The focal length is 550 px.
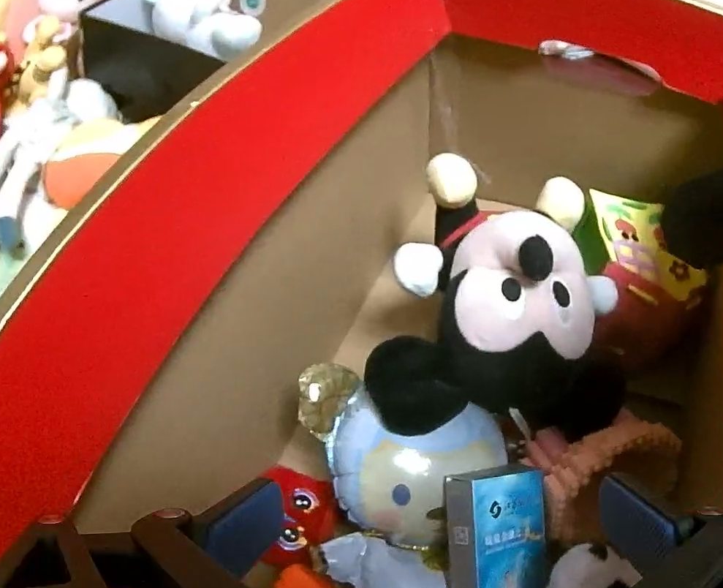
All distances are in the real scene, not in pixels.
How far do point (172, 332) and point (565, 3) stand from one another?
30.5 cm

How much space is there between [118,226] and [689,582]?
0.195 metres

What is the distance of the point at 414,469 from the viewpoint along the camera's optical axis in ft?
0.860

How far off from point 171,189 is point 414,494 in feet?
0.597

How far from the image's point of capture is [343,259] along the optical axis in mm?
364

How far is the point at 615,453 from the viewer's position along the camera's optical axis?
0.854 feet

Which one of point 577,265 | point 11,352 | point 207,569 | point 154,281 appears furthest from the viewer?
point 577,265

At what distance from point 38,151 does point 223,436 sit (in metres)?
0.506

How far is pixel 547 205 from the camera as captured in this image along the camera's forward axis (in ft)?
1.221

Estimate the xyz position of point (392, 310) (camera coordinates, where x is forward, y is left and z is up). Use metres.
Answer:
(0.418, -0.024, -0.013)

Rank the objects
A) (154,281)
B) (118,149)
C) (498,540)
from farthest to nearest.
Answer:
(118,149) > (498,540) > (154,281)

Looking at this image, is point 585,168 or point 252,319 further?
point 585,168

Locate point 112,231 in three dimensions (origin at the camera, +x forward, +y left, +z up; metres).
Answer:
(0.182, 0.090, 0.024)

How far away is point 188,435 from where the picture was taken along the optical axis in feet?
0.804

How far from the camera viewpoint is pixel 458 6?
1.120ft

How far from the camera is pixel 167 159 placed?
199 millimetres

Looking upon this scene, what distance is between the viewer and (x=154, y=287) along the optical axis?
20.2 cm

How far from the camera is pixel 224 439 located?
27.5 cm

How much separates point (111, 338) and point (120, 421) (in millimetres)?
32

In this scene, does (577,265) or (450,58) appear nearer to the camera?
(577,265)

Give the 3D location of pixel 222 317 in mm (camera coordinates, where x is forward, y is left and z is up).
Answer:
(253, 66, -10)

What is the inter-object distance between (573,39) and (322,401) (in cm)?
28.1

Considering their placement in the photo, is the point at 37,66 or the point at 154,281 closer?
the point at 154,281
